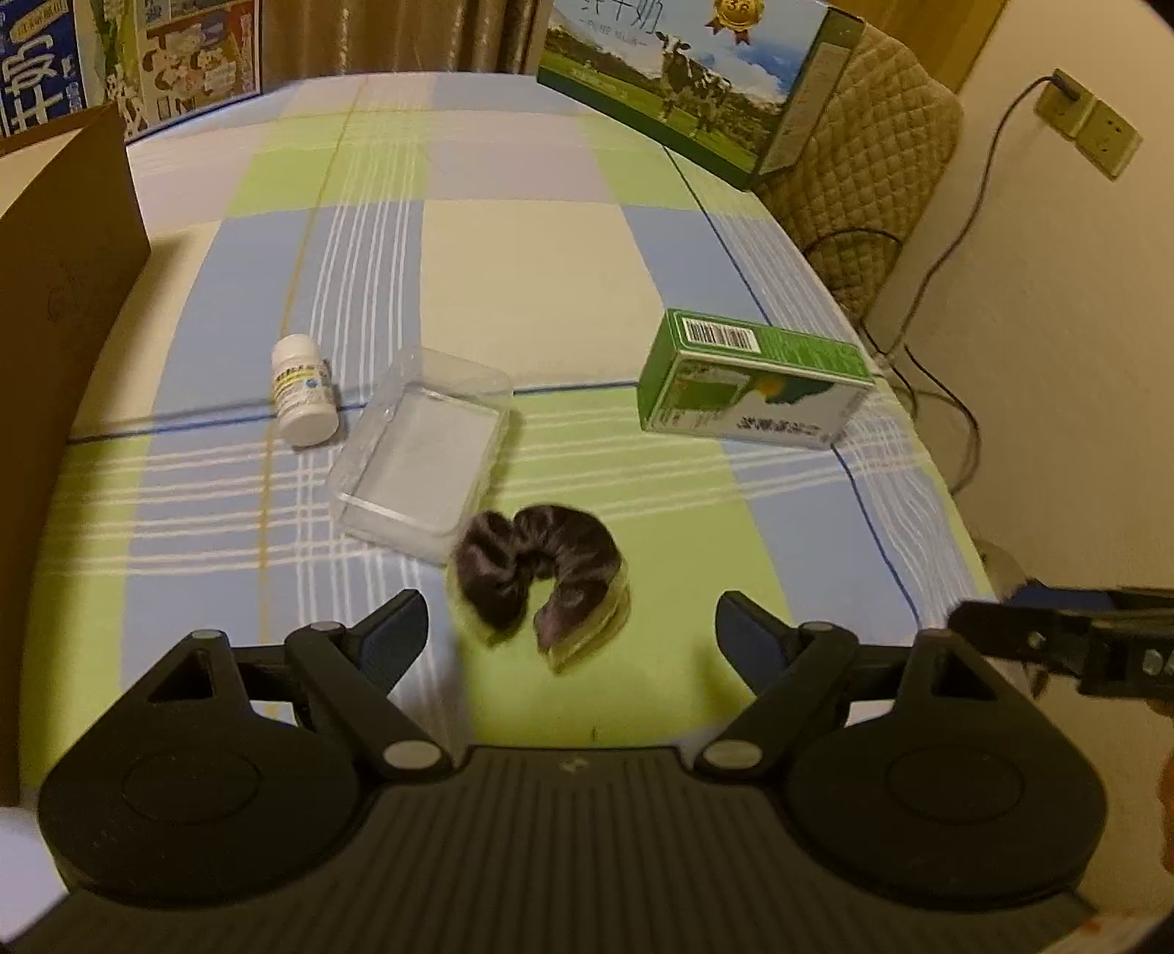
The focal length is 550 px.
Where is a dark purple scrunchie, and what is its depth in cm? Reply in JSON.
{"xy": [544, 569], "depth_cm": 19.4}
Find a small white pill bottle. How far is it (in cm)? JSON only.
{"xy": [301, 401], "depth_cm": 20.9}
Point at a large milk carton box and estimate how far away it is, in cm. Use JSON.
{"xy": [690, 81], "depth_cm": 39.3}
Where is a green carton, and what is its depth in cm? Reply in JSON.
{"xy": [756, 390], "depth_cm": 24.8}
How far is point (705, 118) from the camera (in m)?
0.41
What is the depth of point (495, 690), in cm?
18.8
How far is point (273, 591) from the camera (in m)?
0.19
